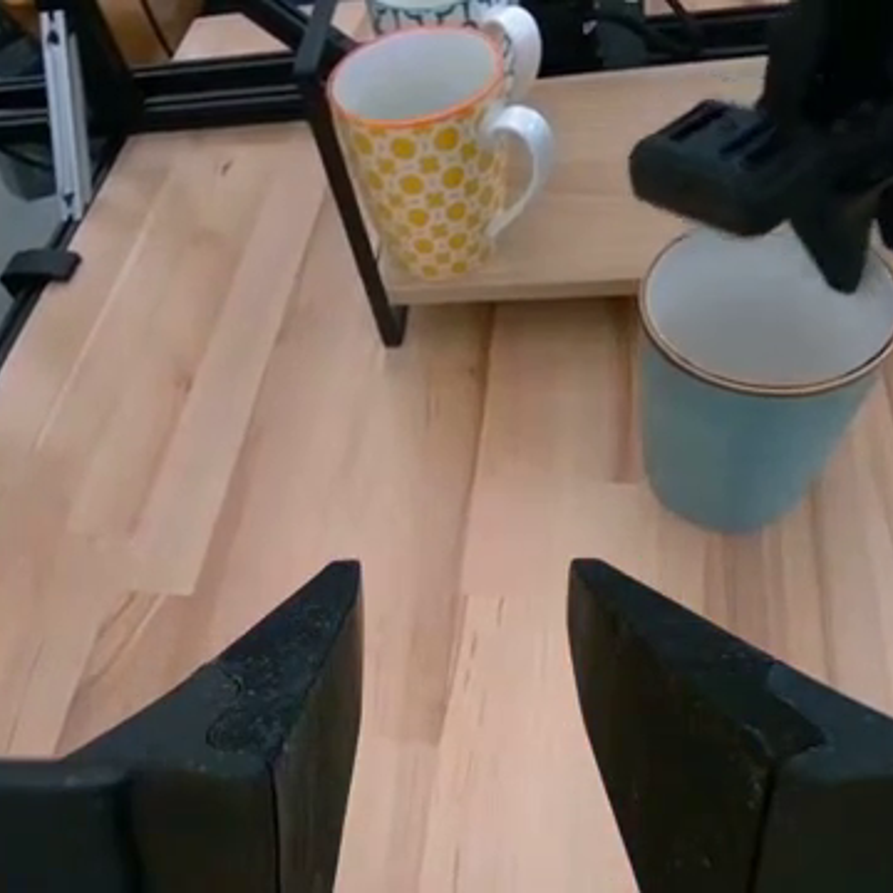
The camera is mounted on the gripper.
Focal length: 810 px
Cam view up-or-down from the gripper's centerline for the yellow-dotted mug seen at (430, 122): up
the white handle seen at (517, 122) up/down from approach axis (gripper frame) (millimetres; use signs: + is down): -66
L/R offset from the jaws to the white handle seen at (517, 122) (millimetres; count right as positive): +43
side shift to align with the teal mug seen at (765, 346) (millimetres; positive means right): +125
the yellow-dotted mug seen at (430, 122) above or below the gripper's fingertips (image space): above
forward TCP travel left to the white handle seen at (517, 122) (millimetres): 300
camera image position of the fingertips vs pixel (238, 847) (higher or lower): higher
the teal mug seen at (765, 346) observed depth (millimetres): 300
